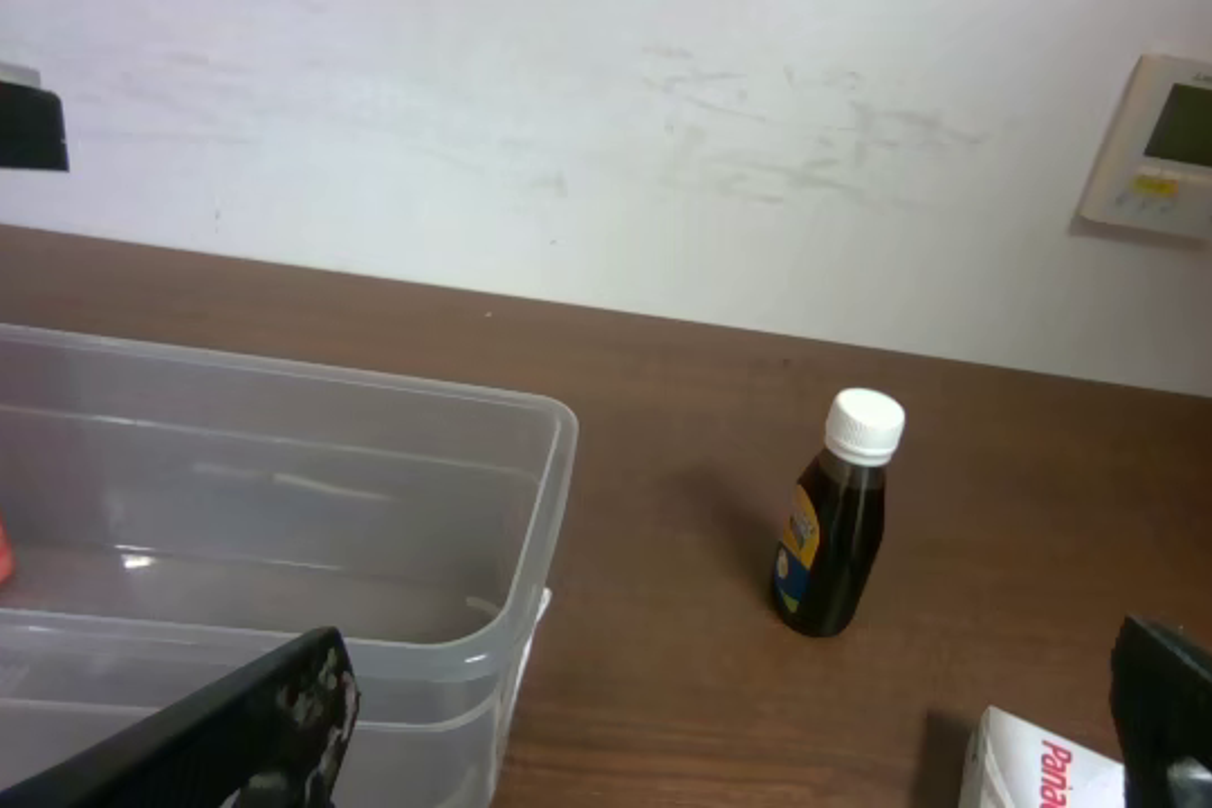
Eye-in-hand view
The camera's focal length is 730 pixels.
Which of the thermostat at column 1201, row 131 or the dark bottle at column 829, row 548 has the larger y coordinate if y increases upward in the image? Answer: the thermostat
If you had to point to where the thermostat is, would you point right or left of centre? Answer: right
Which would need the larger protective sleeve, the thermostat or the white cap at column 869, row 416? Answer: the thermostat
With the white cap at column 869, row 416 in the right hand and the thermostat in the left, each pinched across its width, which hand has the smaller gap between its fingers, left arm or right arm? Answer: right arm
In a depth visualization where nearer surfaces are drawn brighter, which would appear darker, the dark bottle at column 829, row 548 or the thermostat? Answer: the thermostat
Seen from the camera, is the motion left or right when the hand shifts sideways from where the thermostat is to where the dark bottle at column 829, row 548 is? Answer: left
